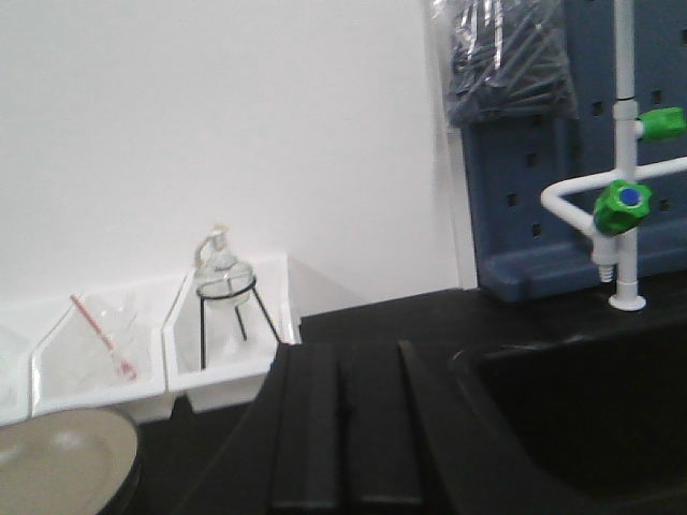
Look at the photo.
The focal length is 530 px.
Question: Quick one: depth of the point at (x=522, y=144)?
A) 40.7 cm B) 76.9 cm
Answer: B) 76.9 cm

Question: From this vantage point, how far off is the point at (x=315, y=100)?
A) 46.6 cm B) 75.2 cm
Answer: B) 75.2 cm

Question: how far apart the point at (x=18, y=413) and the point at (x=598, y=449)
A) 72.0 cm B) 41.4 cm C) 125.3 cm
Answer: A) 72.0 cm

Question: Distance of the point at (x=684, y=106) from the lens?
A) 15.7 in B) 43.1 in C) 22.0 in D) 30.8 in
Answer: D) 30.8 in

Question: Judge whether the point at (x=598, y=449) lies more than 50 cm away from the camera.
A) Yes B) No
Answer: A) Yes

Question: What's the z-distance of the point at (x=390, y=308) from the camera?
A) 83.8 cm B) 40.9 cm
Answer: A) 83.8 cm

